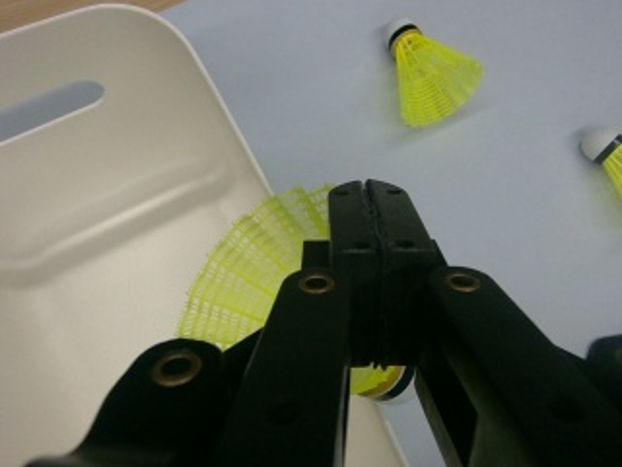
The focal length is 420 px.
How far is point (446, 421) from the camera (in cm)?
7.4
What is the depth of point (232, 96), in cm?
32.4
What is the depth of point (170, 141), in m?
0.280
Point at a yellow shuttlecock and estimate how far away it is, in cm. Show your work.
Pixel: (438, 72)
Edge pixels: (398, 75), (474, 61)
Size in pixels = √((474 - 398)² + (75 - 61)²) = 77 px
Actual size ≈ 5.8 cm
Distance from the camera = focal length × actual size / size in pixels = 420 × 5.8 / 77 = 31.6 cm
